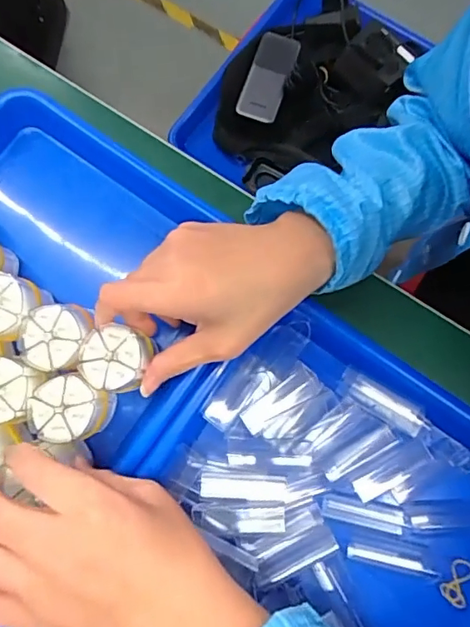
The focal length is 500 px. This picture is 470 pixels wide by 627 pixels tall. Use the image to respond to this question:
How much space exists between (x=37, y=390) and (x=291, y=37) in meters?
0.588

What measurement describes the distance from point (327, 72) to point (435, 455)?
504mm

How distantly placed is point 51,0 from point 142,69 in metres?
0.267

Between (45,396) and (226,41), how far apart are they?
115.8 centimetres

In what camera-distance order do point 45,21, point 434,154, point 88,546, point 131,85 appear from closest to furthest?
point 88,546
point 434,154
point 45,21
point 131,85

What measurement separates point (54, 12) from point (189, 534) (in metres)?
1.304

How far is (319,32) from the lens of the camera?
25.27 inches

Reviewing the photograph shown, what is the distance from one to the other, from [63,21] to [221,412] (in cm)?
122.9

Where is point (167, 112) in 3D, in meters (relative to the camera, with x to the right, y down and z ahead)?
(-0.193, -0.578, 1.348)

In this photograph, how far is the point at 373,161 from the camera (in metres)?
0.359

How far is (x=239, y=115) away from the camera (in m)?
0.610

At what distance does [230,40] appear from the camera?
1.177m

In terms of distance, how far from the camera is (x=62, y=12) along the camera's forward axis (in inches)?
45.69

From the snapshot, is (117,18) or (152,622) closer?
(152,622)

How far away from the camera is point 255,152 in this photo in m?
0.627

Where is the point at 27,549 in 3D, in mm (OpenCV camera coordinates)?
(-94, 103, 233)

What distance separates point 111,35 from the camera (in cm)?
120.9

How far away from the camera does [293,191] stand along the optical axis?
1.014 ft

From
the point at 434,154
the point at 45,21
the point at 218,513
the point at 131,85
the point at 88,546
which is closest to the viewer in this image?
the point at 88,546

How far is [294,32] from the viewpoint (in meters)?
0.649

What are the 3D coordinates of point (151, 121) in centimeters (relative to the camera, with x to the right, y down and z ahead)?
(-23.6, -55.0, 133.9)

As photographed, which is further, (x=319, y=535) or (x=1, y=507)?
(x=319, y=535)
